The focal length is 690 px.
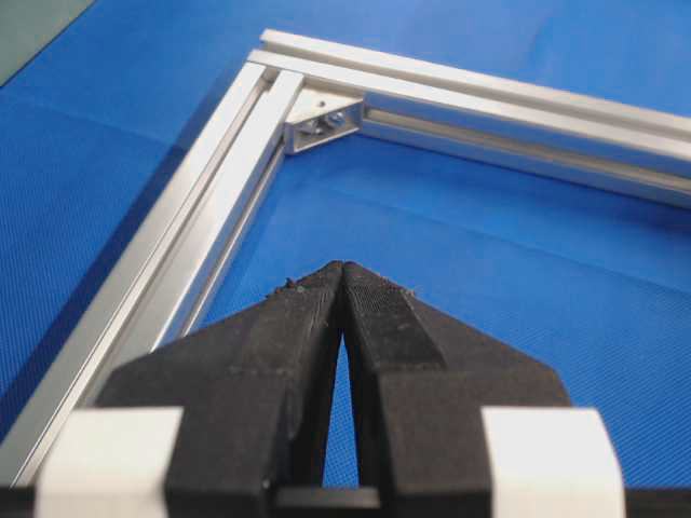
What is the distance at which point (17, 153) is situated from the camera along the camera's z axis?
0.255 m

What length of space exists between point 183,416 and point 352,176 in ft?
0.603

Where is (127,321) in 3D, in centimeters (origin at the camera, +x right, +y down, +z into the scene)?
(-5.8, 1.9, 19.3)

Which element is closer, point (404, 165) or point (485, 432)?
point (485, 432)

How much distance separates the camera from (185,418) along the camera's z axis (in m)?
0.068

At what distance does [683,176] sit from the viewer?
0.230 meters

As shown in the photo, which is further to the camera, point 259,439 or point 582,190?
point 582,190

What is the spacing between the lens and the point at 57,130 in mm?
264

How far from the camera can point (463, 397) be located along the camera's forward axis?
0.071 metres

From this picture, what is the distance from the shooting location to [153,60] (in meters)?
0.291

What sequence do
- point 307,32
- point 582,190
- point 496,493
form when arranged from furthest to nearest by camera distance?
point 307,32, point 582,190, point 496,493

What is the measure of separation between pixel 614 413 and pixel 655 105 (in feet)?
0.451

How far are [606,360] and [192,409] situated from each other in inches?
6.48

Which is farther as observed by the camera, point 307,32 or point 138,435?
point 307,32

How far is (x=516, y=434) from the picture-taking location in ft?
0.216

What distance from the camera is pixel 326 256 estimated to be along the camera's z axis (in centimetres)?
22.3

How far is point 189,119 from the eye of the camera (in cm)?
26.8

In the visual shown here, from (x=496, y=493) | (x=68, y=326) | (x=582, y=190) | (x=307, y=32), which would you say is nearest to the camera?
(x=496, y=493)

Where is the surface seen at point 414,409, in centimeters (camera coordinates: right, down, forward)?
(0.8, 1.6, 6.9)

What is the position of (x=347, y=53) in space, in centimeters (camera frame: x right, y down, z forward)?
(0.5, -7.3, 25.0)

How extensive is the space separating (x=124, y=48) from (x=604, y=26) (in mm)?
210

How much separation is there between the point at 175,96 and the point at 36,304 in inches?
4.13

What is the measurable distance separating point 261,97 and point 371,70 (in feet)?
0.135
